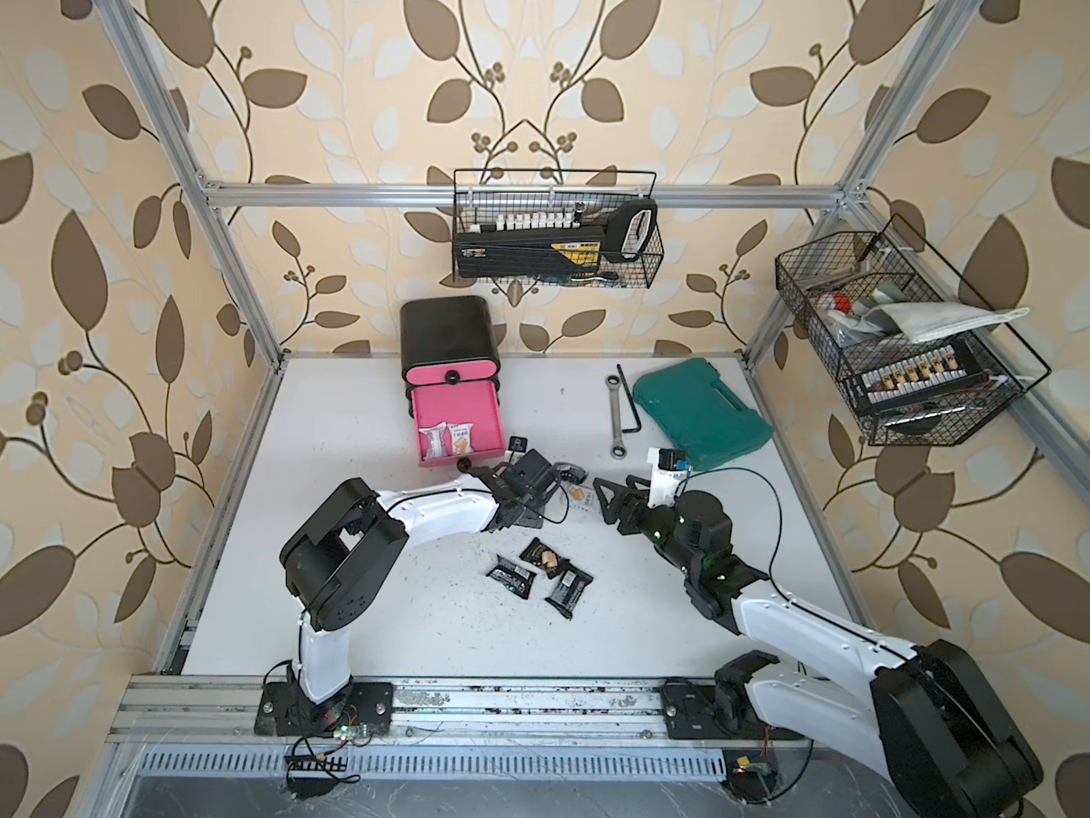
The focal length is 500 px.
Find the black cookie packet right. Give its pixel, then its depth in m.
(565, 594), 0.856 m
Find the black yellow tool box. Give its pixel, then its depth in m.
(582, 240), 0.821 m
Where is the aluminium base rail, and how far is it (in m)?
(543, 714), 0.764 m
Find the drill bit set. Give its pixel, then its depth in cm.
(916, 376), 68.6 cm
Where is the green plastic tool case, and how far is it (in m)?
(704, 420), 1.064 m
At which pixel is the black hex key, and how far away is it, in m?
(618, 367), 1.206 m
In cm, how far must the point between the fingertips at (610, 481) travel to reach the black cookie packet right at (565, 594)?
20.7
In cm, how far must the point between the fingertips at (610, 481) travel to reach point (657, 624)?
25.1
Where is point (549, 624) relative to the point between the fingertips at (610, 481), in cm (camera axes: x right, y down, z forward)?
-10.6, 23.6, -1.5
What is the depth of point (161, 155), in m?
0.864
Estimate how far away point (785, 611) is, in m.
0.558
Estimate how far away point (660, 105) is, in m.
0.832
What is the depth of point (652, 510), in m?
0.755
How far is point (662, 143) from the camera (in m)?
0.872
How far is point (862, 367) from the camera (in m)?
0.738
